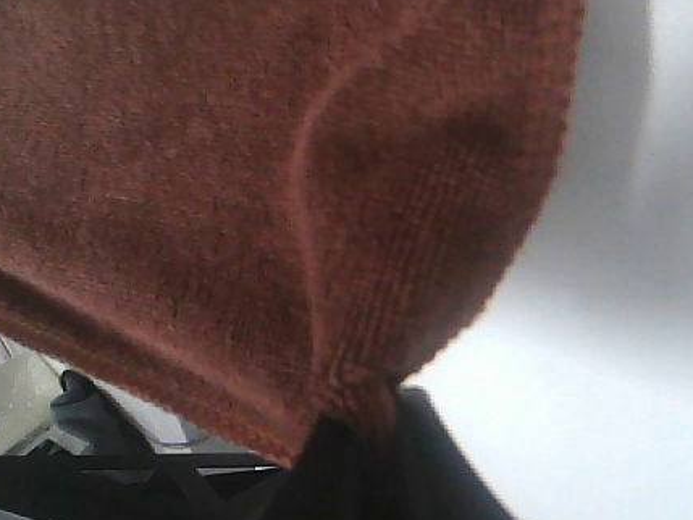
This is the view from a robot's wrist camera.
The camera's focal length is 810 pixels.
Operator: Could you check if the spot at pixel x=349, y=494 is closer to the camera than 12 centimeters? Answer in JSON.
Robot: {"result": true}
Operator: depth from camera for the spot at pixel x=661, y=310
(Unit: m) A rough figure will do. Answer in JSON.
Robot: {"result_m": 0.11}
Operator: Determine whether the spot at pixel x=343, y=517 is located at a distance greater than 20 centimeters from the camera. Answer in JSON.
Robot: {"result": false}
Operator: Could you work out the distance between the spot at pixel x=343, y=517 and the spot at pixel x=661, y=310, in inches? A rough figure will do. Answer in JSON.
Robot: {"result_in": 2}
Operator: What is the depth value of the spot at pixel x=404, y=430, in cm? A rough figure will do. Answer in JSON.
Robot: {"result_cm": 10}
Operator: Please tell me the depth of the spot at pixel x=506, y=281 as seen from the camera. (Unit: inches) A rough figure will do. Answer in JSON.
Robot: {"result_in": 5}
